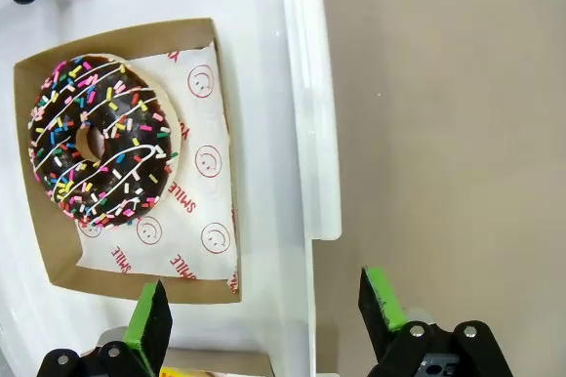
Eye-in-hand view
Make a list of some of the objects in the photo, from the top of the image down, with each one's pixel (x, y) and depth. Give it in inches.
1. chocolate sprinkle donut: [105, 137], 6.2 in
2. white printed paper: [189, 233], 8.1 in
3. brown cardboard tray: [60, 249], 8.0 in

